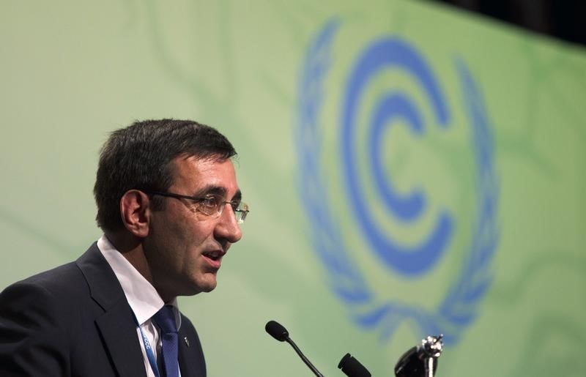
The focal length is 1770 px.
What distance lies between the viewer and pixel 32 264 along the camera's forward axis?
17.6 ft

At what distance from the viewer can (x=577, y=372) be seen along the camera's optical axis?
917 centimetres

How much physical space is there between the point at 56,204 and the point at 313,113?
1.87 meters

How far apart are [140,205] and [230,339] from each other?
171cm

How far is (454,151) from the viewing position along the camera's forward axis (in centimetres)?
828

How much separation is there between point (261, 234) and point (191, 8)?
892 millimetres

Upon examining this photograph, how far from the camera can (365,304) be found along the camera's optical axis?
23.8 feet

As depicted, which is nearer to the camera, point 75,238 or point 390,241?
point 75,238

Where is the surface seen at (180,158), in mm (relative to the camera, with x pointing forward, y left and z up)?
(4668, 296, 79)

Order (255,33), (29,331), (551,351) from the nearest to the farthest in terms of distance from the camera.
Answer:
(29,331) < (255,33) < (551,351)

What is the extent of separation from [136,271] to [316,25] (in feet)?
9.00

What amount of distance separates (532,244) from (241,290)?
2969mm

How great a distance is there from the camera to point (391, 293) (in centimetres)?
750

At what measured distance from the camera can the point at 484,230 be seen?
8.49 metres

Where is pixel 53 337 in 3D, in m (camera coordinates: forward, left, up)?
(4.03, 0.55, -0.34)

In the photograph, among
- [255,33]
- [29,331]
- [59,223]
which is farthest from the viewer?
[255,33]

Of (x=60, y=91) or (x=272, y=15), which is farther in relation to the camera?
(x=272, y=15)

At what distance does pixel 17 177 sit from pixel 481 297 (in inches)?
138

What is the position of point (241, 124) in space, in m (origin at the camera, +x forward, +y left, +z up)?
(6.56, 0.19, 0.24)

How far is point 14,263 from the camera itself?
207 inches

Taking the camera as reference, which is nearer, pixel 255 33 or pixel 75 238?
pixel 75 238

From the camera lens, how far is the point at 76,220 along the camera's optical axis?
5.57m

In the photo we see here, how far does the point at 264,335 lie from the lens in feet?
21.4
